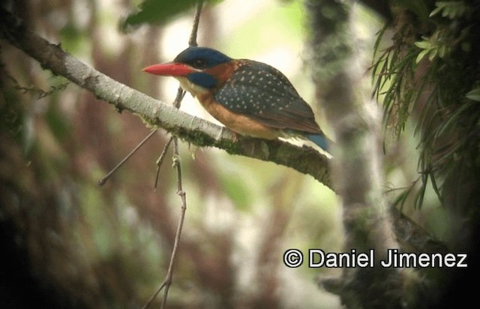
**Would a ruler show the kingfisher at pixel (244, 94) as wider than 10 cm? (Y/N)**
N

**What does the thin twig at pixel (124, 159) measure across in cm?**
0.5 cm

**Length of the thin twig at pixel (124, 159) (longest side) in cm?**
8.9 cm

